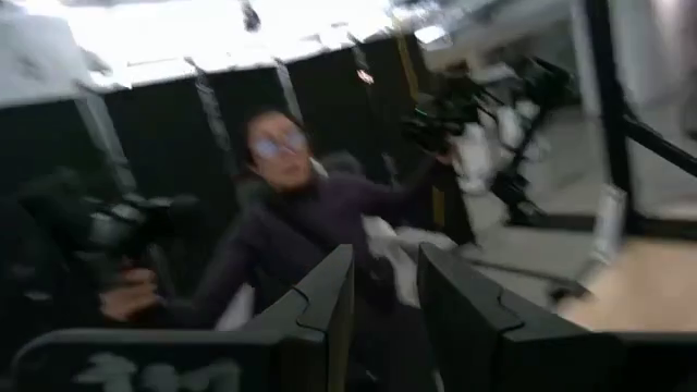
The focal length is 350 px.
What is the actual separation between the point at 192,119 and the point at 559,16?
15.144 ft

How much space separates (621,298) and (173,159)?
1984 millimetres

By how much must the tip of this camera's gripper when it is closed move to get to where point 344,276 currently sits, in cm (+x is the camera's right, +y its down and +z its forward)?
(-1.2, -0.1, -2.8)

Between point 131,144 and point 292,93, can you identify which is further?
point 292,93

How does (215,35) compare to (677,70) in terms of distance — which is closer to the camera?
(215,35)

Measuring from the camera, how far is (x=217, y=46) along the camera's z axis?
322.4cm

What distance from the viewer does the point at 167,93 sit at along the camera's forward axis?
6.211ft

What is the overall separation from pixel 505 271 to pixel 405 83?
145.6cm

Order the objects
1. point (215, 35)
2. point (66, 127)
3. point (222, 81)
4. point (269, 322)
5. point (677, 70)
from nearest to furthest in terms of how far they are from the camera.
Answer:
point (269, 322), point (66, 127), point (222, 81), point (215, 35), point (677, 70)

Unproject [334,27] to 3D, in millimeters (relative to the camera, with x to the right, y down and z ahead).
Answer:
(-159, -1754, 3577)

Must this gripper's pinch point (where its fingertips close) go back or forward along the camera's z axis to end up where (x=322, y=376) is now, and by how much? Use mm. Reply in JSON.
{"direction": "back", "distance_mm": 51}

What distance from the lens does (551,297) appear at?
23.16 inches

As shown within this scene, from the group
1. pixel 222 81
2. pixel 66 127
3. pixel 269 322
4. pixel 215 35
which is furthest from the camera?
pixel 215 35

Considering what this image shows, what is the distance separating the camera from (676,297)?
498 mm

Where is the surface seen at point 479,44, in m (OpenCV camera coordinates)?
(1.624, -1.952, 4.389)

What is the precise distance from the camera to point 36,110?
64.56 inches

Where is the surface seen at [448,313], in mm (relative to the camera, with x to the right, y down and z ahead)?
(22, 25, 79)

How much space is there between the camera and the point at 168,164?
6.233ft

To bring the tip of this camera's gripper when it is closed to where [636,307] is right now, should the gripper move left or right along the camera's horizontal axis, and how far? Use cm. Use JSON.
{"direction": "right", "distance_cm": 40.4}

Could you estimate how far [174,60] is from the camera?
305.7 cm

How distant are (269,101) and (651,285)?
2020 millimetres

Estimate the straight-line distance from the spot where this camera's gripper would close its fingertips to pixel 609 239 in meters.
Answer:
0.733

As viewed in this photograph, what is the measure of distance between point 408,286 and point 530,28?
4462mm

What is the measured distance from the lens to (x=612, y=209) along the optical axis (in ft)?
2.192

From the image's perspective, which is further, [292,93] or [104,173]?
[292,93]

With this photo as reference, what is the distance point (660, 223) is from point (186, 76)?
6.854ft

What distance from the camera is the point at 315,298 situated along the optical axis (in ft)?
0.226
